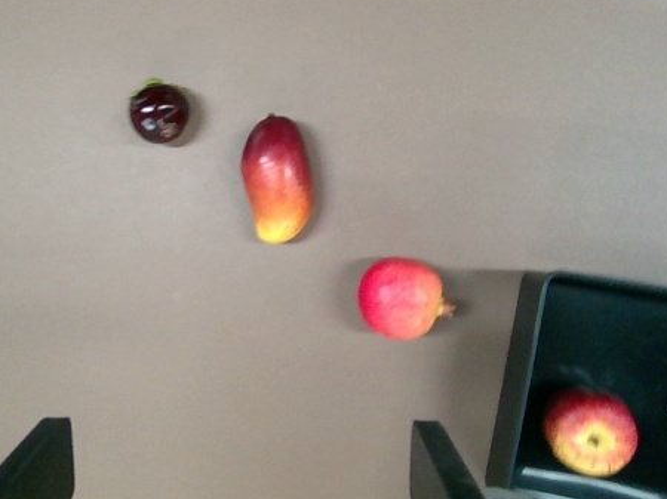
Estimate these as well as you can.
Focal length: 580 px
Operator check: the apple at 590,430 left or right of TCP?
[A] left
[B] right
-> [B] right
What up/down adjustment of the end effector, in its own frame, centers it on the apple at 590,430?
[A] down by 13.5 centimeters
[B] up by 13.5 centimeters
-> [A] down by 13.5 centimeters
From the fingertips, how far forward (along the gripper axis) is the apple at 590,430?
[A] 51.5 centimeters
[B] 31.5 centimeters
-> [B] 31.5 centimeters
